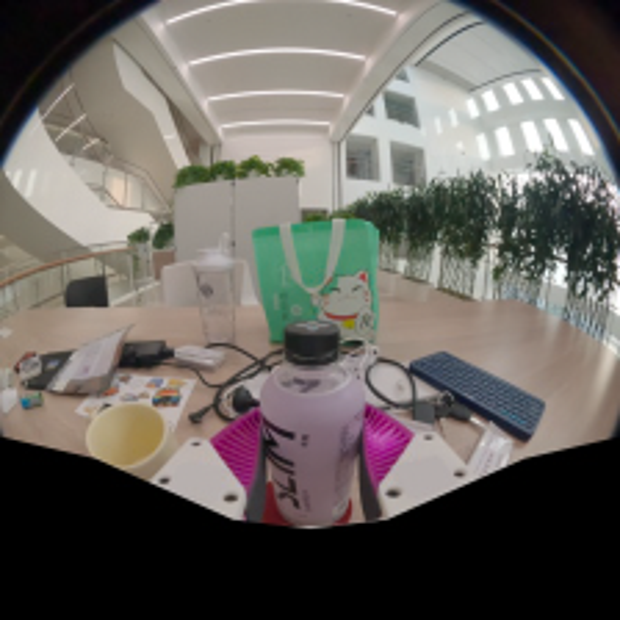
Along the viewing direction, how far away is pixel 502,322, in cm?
61.0 cm
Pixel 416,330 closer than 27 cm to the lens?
Nope
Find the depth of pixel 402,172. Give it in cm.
550.6 cm
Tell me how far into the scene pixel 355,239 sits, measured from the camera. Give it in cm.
45.3 cm
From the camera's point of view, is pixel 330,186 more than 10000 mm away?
Nope
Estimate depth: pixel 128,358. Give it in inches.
14.2 in
